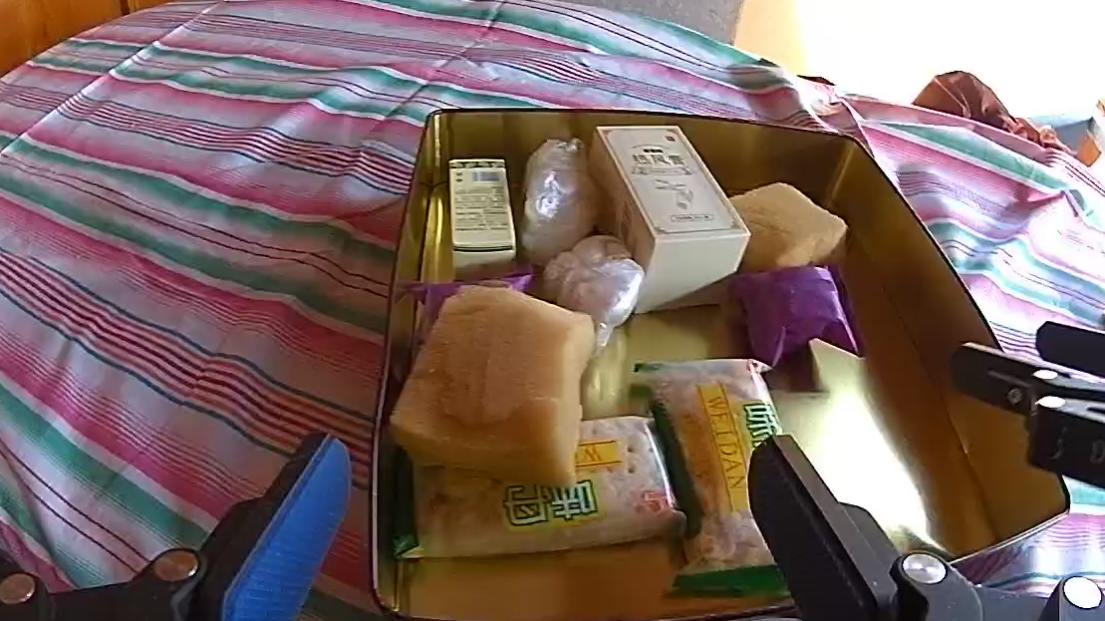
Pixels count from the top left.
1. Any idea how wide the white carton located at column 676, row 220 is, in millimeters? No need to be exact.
Looks like 59 millimetres.
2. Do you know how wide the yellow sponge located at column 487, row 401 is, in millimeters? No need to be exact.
57 millimetres or so.
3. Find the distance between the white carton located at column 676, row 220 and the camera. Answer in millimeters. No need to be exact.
I'd say 281 millimetres.
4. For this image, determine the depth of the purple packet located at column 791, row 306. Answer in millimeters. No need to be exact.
277 millimetres or so.
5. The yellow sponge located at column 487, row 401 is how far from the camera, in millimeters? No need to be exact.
Roughly 192 millimetres.
